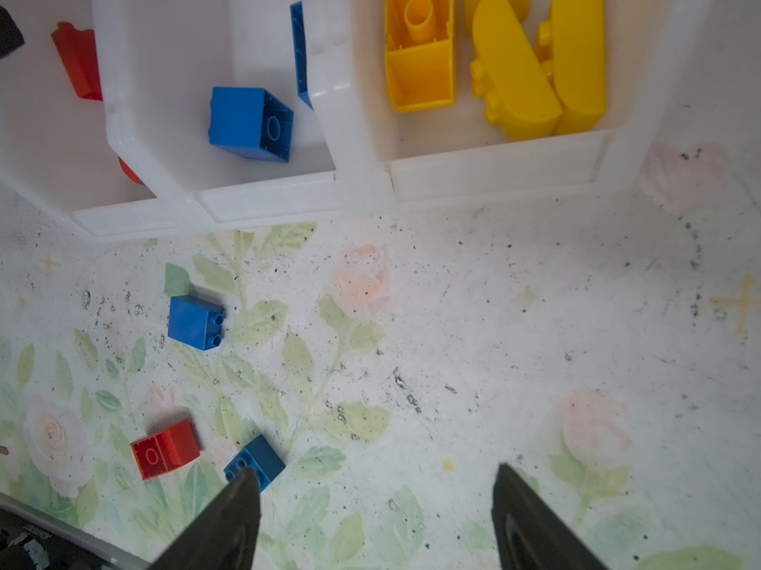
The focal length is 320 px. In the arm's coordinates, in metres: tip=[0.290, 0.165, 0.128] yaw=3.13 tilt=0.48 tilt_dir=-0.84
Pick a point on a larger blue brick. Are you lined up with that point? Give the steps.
Larger blue brick: pixel (249, 117)
Where the gripper would land: (440, 357)
Error right in the image ≈ -0.113 m
Error up in the image ≈ 0.139 m
Image right, in the arm's axes = (cos(yaw), sin(yaw)) = (cos(3.13), sin(3.13)) = (-1.000, 0.012)
Image up, in the arm's axes = (-sin(yaw), cos(yaw)) = (-0.012, -1.000)
Move = error right × image right + error up × image up = -0.113 × (-1.000, 0.012) + 0.139 × (-0.012, -1.000) = (0.111, -0.140) m
New position = tip + move = (0.290, 0.165) + (0.111, -0.140) = (0.401, 0.025) m
Distance to move = √(0.111² + (-0.140)²) = 0.179 m
Lined up (within 0.02 m)? 0.179 ≥ 0.02, so no
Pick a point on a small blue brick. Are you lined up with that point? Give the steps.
Small blue brick: pixel (195, 317)
Where the gripper would land: (440, 357)
Error right in the image ≈ -0.188 m
Error up in the image ≈ 0.016 m
Image right, in the arm's axes = (cos(yaw), sin(yaw)) = (cos(3.13), sin(3.13)) = (-1.000, 0.012)
Image up, in the arm's axes = (-sin(yaw), cos(yaw)) = (-0.012, -1.000)
Move = error right × image right + error up × image up = -0.188 × (-1.000, 0.012) + 0.016 × (-0.012, -1.000) = (0.188, -0.018) m
New position = tip + move = (0.290, 0.165) + (0.188, -0.018) = (0.478, 0.147) m
Distance to move = √(0.188² + (-0.018)²) = 0.189 m
Lined up (within 0.02 m)? 0.189 ≥ 0.02, so no
